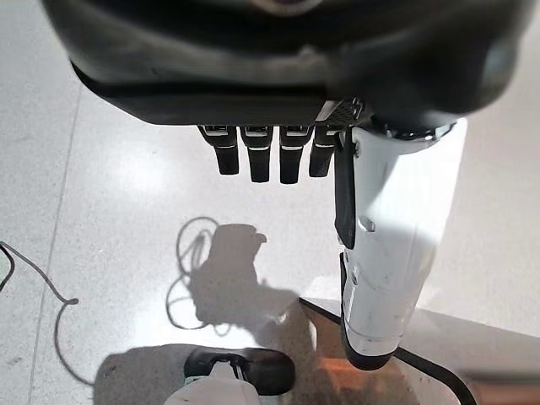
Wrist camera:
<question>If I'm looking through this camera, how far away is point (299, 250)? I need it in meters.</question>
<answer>0.564</answer>
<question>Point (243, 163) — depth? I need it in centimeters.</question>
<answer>60.6</answer>
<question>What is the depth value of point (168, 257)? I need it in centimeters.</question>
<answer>50.2</answer>
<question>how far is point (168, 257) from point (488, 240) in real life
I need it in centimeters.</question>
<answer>73.1</answer>
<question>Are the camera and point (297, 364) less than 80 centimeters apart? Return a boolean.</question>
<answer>True</answer>
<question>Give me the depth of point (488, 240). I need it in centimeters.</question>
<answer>66.9</answer>
